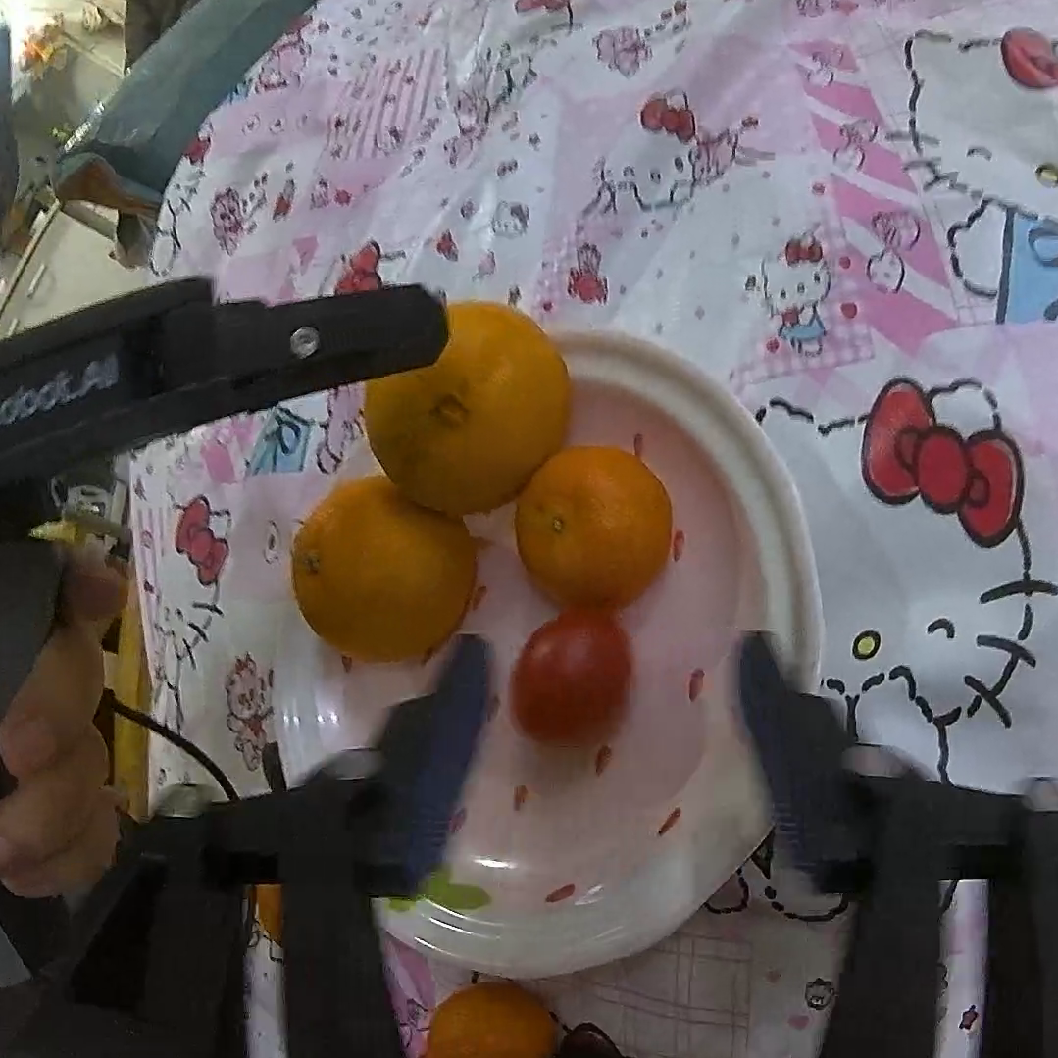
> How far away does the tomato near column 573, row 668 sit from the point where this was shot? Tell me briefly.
6 inches.
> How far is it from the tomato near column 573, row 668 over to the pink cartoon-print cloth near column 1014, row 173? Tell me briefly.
I'd say 8 inches.
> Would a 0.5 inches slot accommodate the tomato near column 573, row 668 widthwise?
No
